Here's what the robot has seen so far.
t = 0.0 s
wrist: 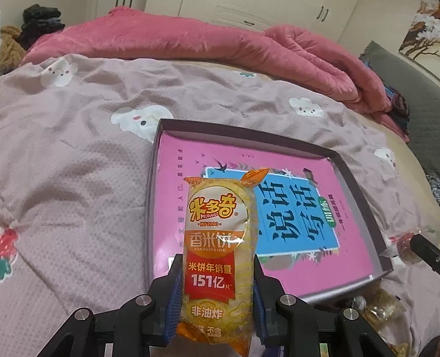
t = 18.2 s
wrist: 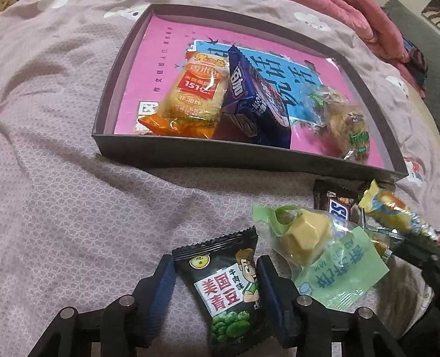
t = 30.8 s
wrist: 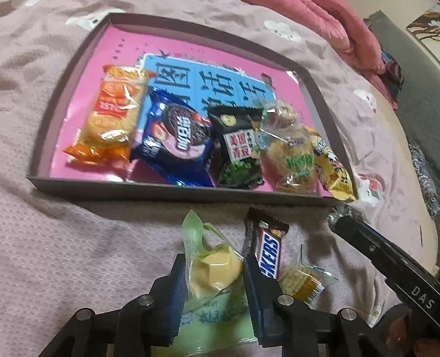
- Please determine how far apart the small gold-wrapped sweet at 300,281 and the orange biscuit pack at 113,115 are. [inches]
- approximately 7.2 inches
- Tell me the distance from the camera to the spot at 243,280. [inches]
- approximately 4.4 inches
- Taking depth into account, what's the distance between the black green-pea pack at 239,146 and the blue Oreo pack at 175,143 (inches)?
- approximately 1.8 inches
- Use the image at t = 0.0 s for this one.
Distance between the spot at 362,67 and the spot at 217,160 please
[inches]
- approximately 38.4 inches
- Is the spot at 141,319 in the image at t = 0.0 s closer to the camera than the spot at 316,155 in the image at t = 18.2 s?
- yes
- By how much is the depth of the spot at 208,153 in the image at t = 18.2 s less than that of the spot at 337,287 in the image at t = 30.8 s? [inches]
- 2.2 inches
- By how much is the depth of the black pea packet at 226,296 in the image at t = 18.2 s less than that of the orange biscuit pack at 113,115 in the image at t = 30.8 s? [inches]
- 1.3 inches
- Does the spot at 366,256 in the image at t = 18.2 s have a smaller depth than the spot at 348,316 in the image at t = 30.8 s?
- no
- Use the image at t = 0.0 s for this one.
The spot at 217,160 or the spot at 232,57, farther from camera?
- the spot at 232,57
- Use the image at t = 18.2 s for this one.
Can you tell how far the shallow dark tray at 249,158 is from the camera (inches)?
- approximately 5.1 inches
